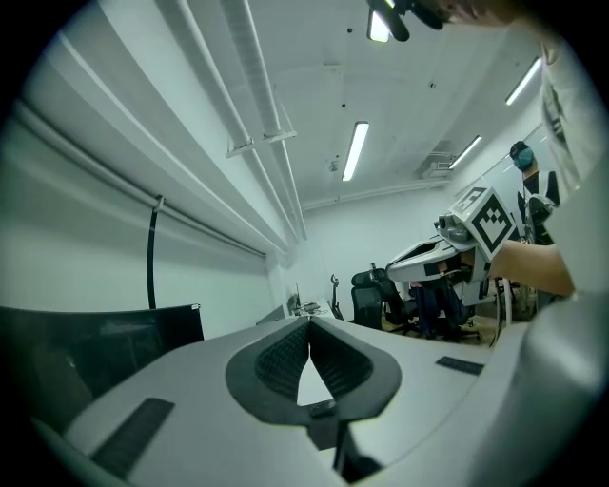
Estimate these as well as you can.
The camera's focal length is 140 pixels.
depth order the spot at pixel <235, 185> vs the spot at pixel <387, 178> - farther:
The spot at pixel <387, 178>.
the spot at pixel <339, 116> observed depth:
6 ft.
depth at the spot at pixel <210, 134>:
2 ft.
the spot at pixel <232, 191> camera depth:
3 ft.
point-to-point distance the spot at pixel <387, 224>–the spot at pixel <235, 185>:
11 ft.
